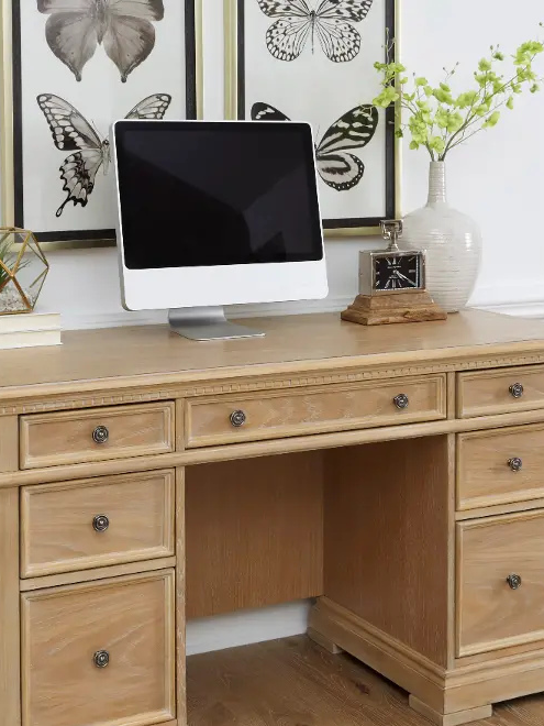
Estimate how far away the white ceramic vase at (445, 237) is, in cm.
273.8
